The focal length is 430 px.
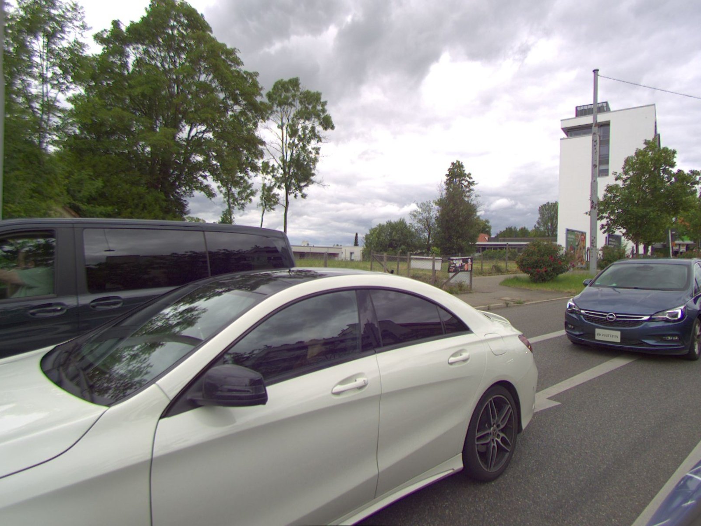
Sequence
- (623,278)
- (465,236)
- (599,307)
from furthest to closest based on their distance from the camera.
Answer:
(465,236) > (623,278) > (599,307)

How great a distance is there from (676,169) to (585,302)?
27.5m

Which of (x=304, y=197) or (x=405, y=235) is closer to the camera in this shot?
(x=304, y=197)

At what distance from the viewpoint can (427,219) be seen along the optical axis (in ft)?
203

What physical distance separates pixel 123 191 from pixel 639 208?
29.7m

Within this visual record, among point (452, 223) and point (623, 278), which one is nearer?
point (623, 278)

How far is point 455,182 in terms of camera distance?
5836 cm

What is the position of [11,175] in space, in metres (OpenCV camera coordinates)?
(-6.83, -1.69, 8.75)

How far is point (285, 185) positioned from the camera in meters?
33.5

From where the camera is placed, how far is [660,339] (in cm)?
604

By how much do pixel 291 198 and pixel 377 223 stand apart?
85.0 ft

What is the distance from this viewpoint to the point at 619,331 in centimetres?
624

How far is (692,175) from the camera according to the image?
2577 cm

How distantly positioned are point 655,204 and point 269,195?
98.1ft

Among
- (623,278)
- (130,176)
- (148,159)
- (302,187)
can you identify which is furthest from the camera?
(302,187)

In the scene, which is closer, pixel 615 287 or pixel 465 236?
pixel 615 287

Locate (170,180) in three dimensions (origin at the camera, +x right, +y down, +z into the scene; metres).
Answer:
(-10.89, -4.79, 26.27)

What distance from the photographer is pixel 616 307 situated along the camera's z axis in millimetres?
6440

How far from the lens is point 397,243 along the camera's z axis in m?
58.8

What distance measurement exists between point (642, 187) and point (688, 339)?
25.9 metres

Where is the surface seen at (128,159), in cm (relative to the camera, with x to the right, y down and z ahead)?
(-1267, -567, 2477)

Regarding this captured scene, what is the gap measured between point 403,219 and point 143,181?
39813 mm

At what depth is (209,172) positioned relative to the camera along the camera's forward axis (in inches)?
1131
